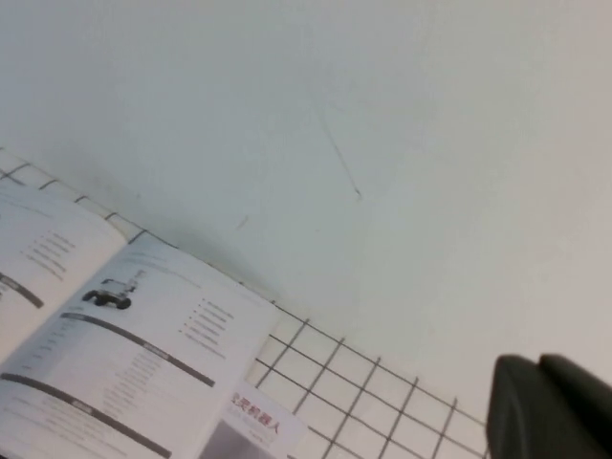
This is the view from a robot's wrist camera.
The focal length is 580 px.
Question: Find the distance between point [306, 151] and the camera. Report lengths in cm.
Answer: 58 cm from the camera.

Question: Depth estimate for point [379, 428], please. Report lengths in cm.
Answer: Around 61 cm.

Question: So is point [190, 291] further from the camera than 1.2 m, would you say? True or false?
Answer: False.

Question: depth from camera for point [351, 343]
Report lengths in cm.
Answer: I'd estimate 68 cm.

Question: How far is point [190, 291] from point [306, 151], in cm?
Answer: It comes to 21 cm.

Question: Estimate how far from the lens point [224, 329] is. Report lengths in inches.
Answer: About 25 in.

